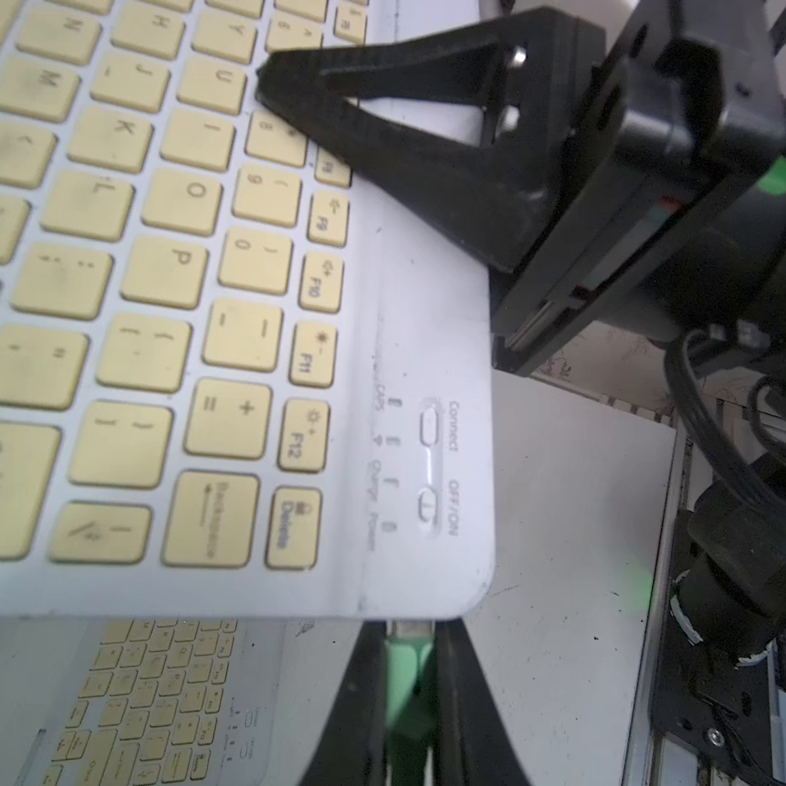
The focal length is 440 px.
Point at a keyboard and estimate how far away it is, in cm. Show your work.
Position in the image: (164, 708)
Edge pixels: (56, 701), (275, 701)
Size in the image = 275 - 56 = 219 px
Real size ≈ 14.8 cm
Distance from the camera = focal length · real size / size in the image = 440 · 14.8 / 219 = 29.7 cm
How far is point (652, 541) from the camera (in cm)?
41.1
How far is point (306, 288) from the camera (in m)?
0.098
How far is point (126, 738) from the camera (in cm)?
28.4
